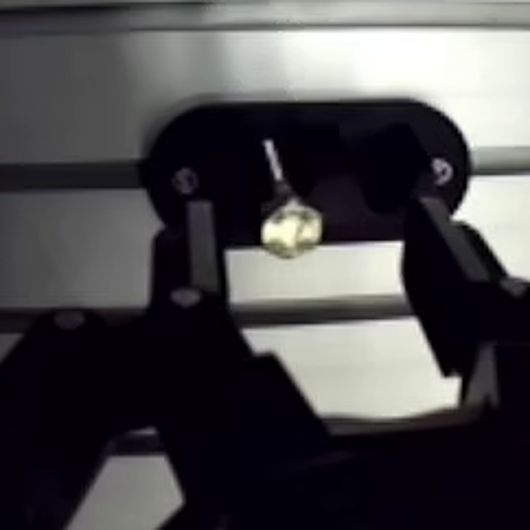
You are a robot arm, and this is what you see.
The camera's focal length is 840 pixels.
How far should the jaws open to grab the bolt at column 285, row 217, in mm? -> ~17 millimetres.
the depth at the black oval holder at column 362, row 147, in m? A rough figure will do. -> ~0.25 metres.
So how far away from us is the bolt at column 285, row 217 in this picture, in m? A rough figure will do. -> ~0.22 metres.
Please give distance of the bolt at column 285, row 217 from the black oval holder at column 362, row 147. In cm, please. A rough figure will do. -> ~4 centimetres.
